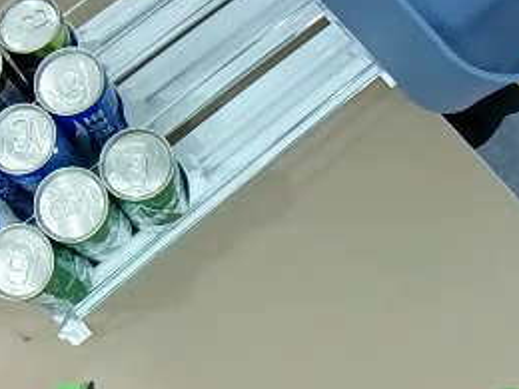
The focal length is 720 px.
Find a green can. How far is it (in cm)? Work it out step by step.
Location: (142, 170)
Endpoints: (112, 194), (177, 162)
Size in pixels = sqrt((177 - 112)^2 + (194 - 162)^2) = 72 px
Physical size ≈ 4.9 cm
Distance = focal length * physical size / size in pixels = 720 * 4.9 / 72 = 49.0 cm
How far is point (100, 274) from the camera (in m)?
0.59
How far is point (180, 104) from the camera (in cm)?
63.0
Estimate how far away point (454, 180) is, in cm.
63.4
